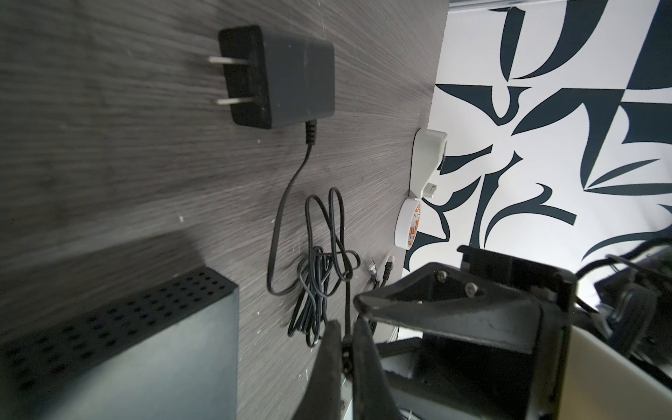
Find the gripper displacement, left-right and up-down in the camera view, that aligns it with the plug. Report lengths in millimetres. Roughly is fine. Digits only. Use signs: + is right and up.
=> -25, +91
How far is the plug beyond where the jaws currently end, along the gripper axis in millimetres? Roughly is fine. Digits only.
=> 46
